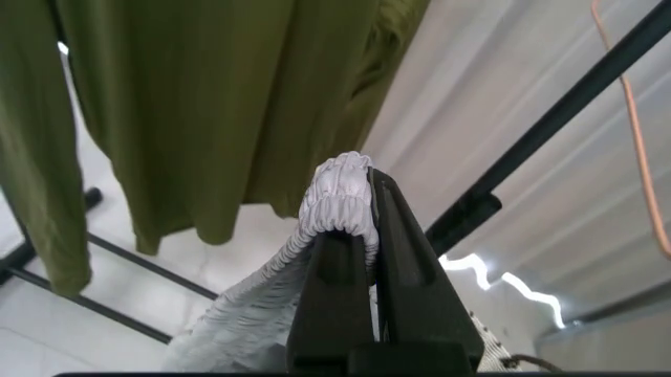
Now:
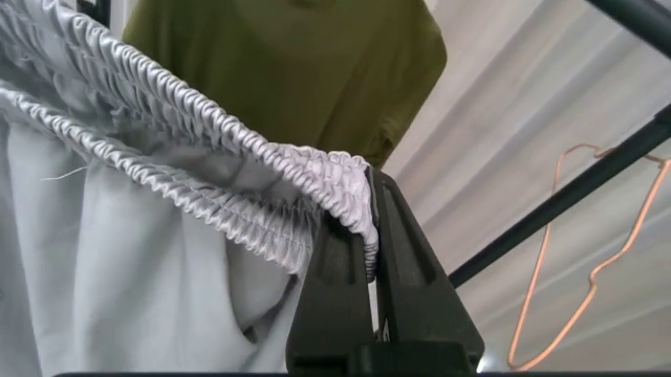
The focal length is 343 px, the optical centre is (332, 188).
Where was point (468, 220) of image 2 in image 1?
[461, 130]
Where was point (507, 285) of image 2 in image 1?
[508, 191]
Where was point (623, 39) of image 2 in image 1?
out of view
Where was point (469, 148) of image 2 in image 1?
[456, 46]
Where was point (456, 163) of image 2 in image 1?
[443, 68]
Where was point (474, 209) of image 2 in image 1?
[467, 117]
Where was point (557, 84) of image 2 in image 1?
out of view
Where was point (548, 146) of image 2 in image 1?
[545, 27]
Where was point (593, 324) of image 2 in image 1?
[597, 212]
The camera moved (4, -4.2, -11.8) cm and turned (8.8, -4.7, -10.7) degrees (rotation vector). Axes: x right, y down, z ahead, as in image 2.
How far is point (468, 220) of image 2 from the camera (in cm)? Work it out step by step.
Match in image 1: (461, 130)
Lens distortion: small
Corrected for the turn = (461, 130) rotated by (-8.8, 4.7, 10.7) degrees = (497, 210)
Parallax in x = 497 − 468 = 29 px
Pixels from centre = 497 − 332 = 165 px
Depth = (focal length × move right − pixels from centre × move ahead) ÷ parallax = (343 × 4 − 165 × (-11.8)) ÷ 29 = (1372 − (-1947)) ÷ 29 = 3319 ÷ 29 = 114.4 cm
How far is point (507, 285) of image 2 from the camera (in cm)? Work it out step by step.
Match in image 1: (508, 191)
Lens distortion: small
Corrected for the turn = (508, 191) rotated by (-8.8, 4.7, 10.7) degrees = (540, 283)
Parallax in x = 540 − 507 = 33 px
Pixels from centre = 540 − 332 = 208 px
Depth = (focal length × move right − pixels from centre × move ahead) ÷ parallax = (343 × 4 − 208 × (-11.8)) ÷ 33 = (1372 − (-2454.4)) ÷ 33 = 3826.4 ÷ 33 = 116.0 cm
